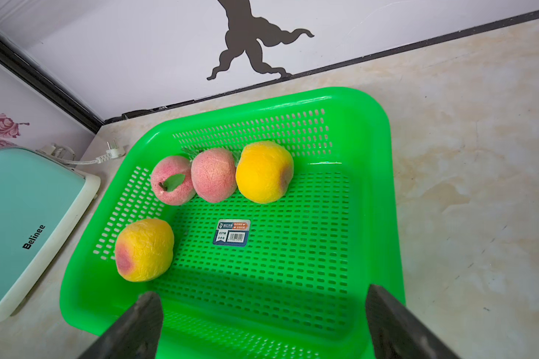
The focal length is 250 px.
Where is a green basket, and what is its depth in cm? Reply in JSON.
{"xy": [265, 325], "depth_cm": 27.2}
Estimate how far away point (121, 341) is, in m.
0.070
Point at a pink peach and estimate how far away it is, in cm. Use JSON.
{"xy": [213, 173], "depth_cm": 33.7}
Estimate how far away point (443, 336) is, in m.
0.210
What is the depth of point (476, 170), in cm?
26.5
